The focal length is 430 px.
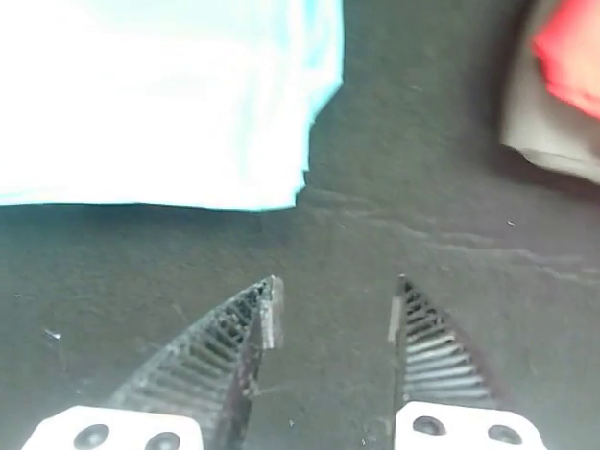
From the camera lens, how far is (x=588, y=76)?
0.538 feet

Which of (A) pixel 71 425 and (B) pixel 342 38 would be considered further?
(B) pixel 342 38

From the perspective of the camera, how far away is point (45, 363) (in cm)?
24.2

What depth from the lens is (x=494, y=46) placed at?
0.657 feet

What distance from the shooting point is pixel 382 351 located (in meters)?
0.235

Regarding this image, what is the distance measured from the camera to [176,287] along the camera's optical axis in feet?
0.754

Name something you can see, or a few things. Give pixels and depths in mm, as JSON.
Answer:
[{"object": "red shirt", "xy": [573, 52], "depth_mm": 165}, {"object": "light blue shirt", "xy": [156, 101], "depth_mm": 201}]

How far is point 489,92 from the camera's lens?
0.671 feet

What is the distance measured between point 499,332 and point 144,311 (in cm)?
18.7

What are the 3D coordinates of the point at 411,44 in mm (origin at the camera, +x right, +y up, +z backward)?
(51, 83, -201)

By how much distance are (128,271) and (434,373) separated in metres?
0.181

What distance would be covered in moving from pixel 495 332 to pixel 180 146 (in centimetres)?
18.5

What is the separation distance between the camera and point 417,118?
208mm

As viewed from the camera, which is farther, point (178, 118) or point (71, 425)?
point (178, 118)

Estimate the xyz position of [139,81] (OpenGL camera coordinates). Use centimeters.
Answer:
(-7.4, 6.6, -19.9)

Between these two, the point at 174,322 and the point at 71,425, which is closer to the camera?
the point at 71,425

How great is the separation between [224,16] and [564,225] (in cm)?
19.0

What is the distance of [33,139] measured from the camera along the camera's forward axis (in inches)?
7.94
